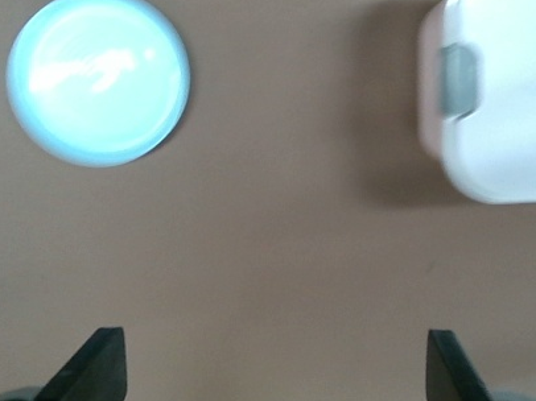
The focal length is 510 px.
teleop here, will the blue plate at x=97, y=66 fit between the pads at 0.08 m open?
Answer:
no
